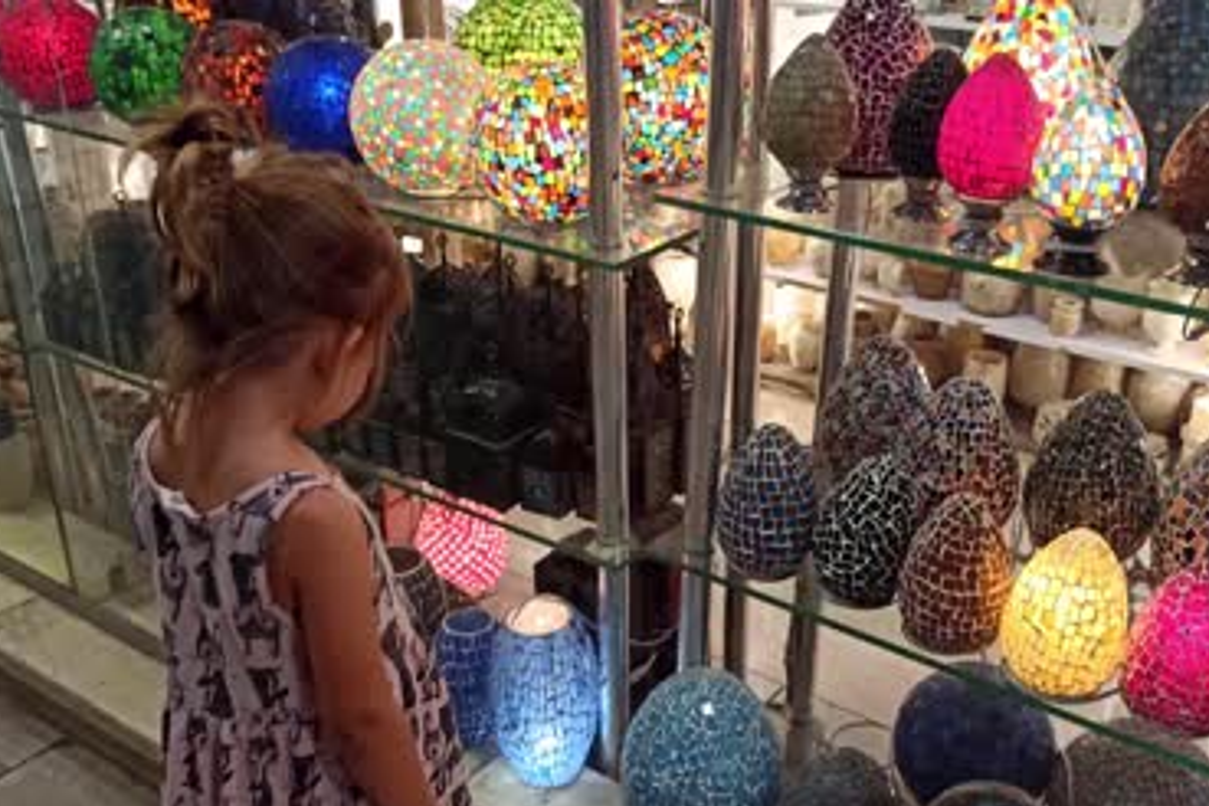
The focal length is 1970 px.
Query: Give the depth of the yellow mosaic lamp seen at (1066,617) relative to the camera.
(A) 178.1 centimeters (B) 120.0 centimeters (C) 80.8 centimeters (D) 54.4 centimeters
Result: A
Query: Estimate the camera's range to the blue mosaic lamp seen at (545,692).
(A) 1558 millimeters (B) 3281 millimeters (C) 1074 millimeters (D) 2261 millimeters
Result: D
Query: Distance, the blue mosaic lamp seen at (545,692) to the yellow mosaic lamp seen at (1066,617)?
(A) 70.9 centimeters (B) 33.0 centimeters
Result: A
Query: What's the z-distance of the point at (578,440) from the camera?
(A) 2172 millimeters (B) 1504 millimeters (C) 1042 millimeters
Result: A
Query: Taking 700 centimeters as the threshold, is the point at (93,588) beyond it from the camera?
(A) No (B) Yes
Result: A
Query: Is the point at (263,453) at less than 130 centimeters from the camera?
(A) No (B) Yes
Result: A
